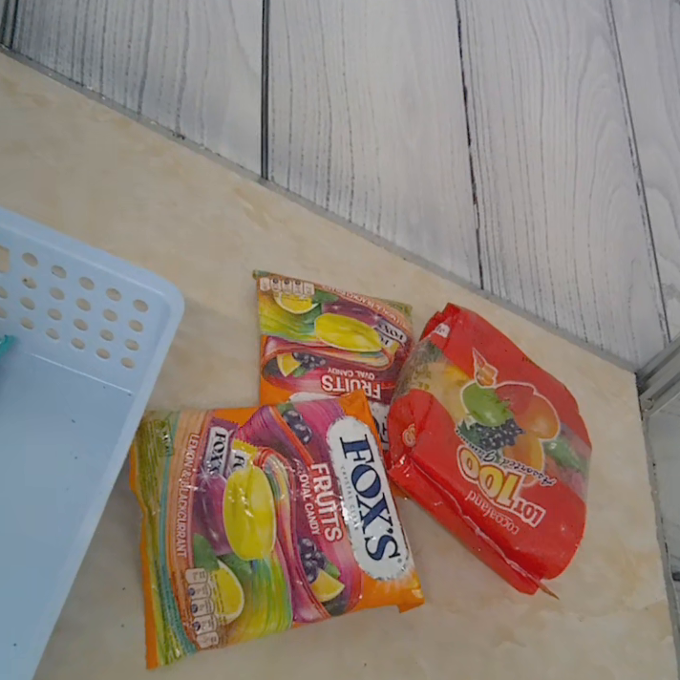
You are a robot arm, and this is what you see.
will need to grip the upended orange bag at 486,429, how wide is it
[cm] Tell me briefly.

Roughly 14.8 cm.

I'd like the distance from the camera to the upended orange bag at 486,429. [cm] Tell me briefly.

Roughly 41.6 cm from the viewpoint.

